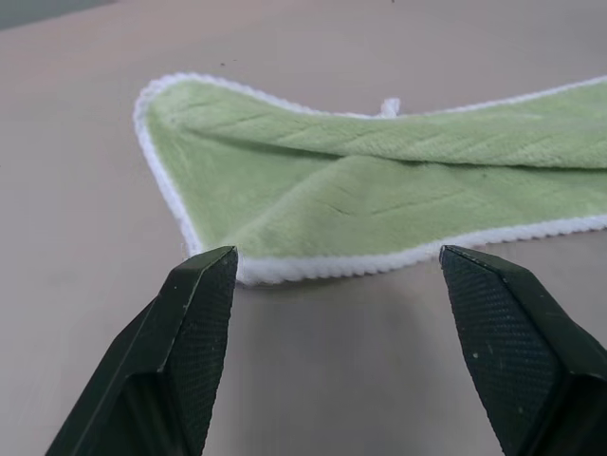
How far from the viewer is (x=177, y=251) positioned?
0.512ft

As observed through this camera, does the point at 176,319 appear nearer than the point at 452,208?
Yes

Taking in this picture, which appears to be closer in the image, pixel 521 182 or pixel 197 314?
pixel 197 314

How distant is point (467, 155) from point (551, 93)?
0.102 metres

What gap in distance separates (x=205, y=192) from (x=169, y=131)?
4.6cm

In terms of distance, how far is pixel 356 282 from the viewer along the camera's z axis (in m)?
0.148

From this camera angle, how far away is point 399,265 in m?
0.151

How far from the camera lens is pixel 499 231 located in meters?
0.164

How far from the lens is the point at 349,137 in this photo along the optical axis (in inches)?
7.08

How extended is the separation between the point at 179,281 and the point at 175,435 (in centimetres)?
2.7

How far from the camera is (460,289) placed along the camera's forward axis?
0.093m

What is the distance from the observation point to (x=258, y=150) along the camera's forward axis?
7.43 inches

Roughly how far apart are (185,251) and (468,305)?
111 mm

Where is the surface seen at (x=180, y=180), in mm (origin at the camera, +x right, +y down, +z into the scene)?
(-58, -23, 177)

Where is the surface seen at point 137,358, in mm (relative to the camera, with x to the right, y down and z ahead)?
(-27, 21, 60)

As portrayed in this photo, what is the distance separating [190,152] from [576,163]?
189 millimetres

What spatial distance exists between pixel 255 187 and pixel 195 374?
0.377ft

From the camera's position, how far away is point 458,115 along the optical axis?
0.203 meters

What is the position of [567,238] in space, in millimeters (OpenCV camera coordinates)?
(119, 4, 166)

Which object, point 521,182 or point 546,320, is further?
point 521,182

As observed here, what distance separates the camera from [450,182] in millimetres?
176
